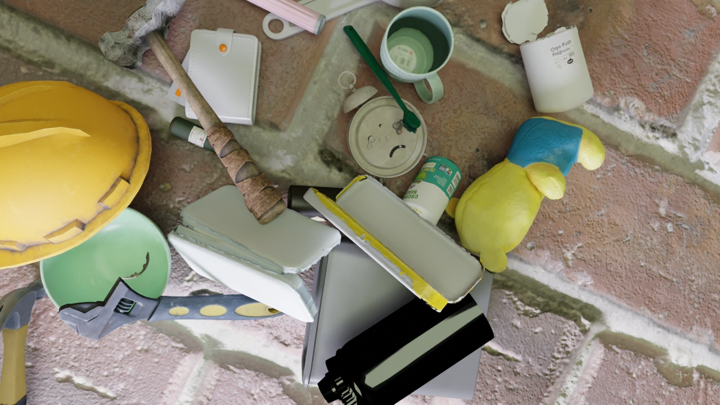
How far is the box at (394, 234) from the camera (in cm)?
59.3
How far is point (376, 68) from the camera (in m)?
0.650
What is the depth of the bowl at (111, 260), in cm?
65.2
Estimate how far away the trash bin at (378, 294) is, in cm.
68.3
